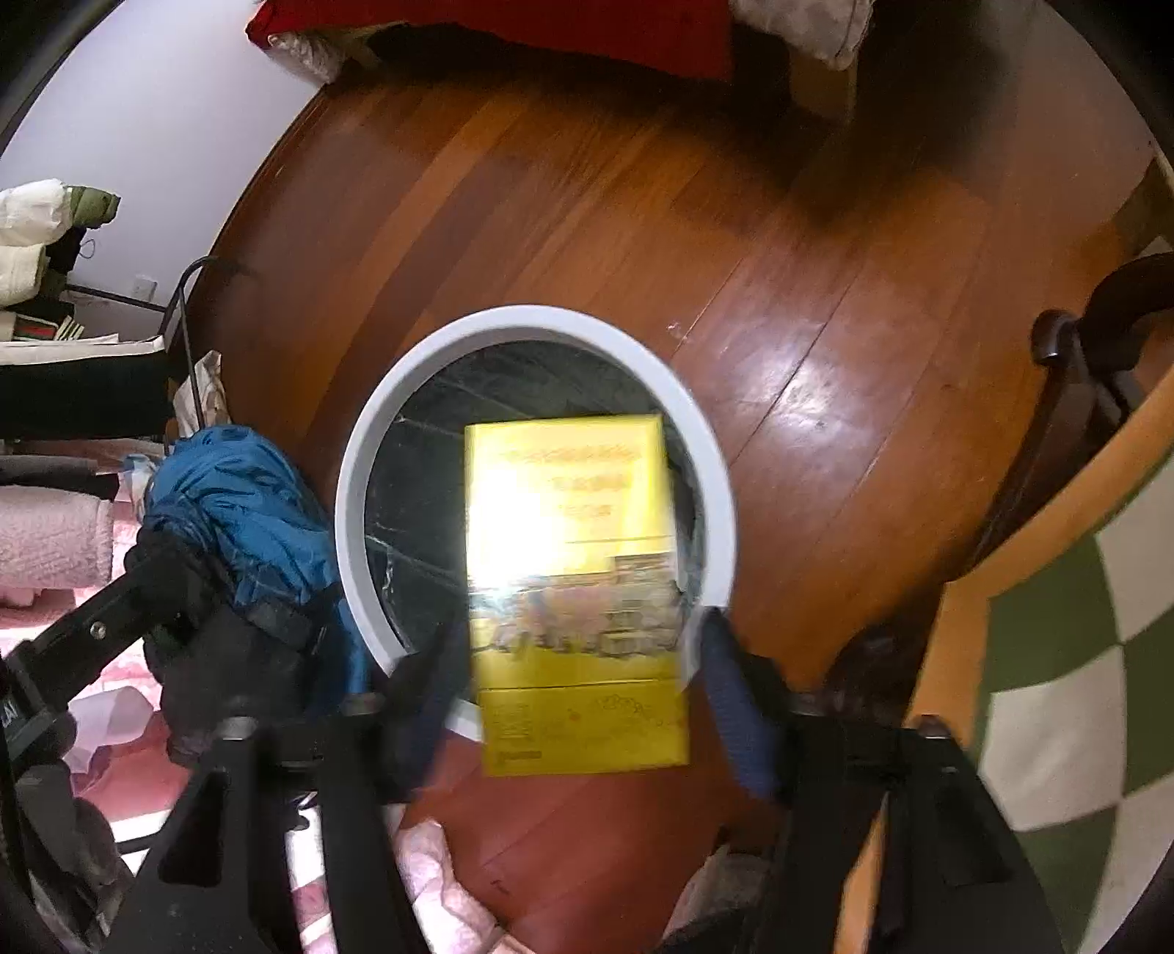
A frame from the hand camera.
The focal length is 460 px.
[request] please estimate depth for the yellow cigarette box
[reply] 12.3 cm
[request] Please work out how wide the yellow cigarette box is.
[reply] 5.7 cm
